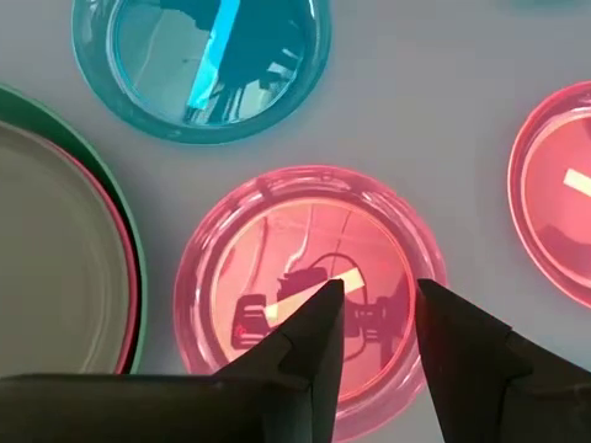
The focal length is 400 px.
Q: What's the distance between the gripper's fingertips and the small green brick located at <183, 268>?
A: I can't find the small green brick in this picture.
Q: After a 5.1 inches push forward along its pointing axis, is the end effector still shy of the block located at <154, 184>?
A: I can't tell, because I don't see any block.
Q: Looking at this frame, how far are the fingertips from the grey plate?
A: 7.7 inches.
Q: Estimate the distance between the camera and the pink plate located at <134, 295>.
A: 7.8 inches.
